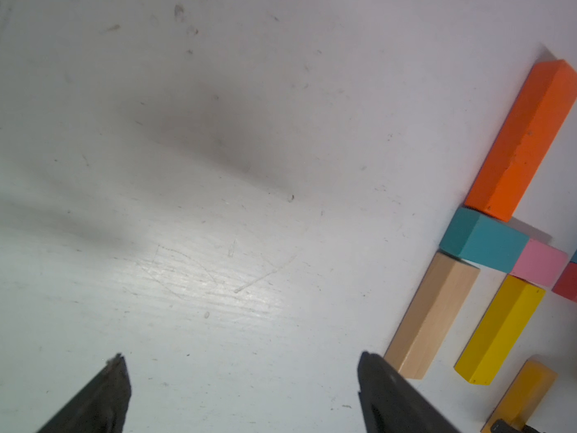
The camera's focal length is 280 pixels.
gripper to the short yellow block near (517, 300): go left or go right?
I'd say right.
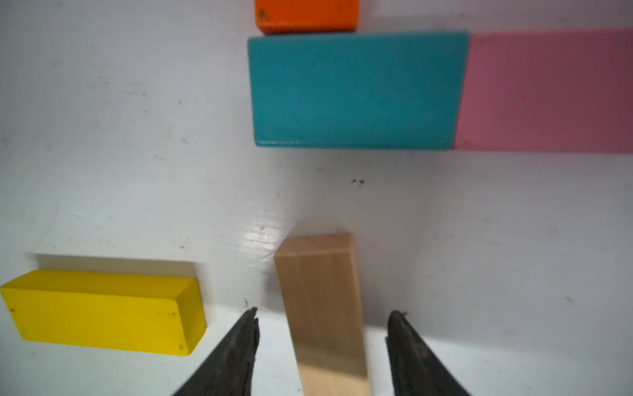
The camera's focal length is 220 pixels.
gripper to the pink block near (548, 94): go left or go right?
I'd say right.
